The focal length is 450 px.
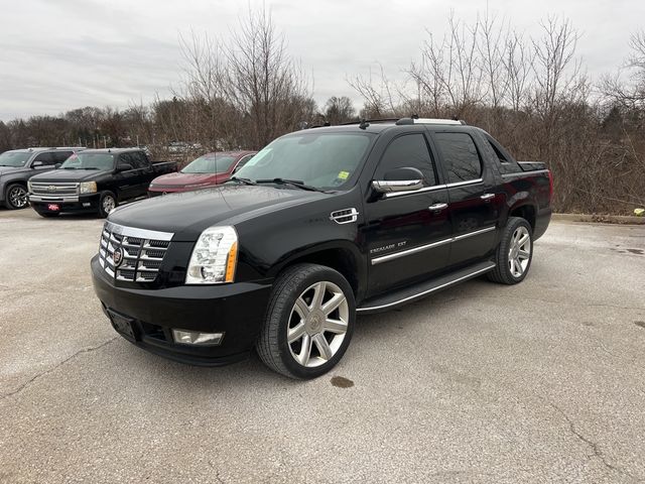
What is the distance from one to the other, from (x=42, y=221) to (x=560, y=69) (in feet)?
49.4

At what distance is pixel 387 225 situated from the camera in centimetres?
364

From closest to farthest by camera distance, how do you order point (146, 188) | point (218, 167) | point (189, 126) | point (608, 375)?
point (608, 375), point (218, 167), point (146, 188), point (189, 126)

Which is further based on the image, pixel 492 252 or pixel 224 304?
pixel 492 252

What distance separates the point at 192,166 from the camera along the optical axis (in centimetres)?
1166

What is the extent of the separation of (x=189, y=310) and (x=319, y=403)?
1028mm

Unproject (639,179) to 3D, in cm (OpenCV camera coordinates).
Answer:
(928, -181, 1323)

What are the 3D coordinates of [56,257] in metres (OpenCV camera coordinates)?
(-4.16, 0.24, 7.07)

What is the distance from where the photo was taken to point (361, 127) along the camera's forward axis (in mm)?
4145

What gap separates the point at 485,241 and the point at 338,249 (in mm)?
2104

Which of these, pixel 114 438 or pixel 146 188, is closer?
pixel 114 438

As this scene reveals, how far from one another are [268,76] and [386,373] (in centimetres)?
1422

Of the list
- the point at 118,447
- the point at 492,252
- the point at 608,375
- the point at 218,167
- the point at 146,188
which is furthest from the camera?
the point at 146,188

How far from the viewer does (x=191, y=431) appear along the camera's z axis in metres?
2.67

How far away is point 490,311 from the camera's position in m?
4.52

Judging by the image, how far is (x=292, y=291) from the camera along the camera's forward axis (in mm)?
2986

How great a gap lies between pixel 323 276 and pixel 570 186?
13276mm

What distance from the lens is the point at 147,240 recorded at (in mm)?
2904

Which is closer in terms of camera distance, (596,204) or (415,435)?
(415,435)

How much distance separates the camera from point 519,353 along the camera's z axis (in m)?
3.58

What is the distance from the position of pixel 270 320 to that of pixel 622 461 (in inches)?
82.1

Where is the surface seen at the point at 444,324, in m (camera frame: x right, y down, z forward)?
(1.14, 0.76, 4.20)

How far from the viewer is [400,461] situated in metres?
2.38
